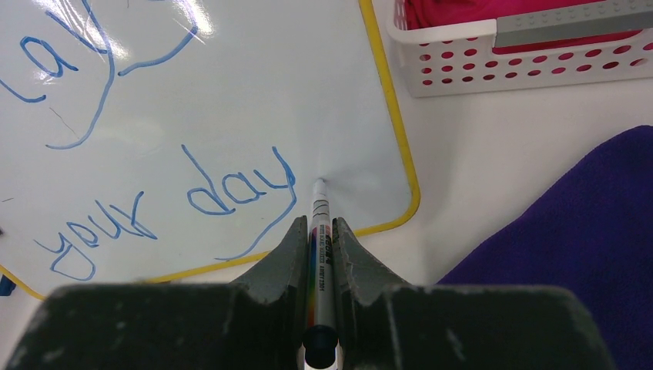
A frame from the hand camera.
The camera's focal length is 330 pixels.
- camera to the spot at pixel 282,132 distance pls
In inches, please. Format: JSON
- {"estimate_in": 7.7}
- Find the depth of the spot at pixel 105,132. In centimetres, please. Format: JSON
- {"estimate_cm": 20.2}
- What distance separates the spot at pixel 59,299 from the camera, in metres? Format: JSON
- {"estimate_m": 0.033}
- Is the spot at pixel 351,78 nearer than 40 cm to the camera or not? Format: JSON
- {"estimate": true}
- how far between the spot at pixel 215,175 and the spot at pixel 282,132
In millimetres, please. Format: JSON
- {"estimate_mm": 56}
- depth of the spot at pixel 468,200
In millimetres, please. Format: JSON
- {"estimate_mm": 240}
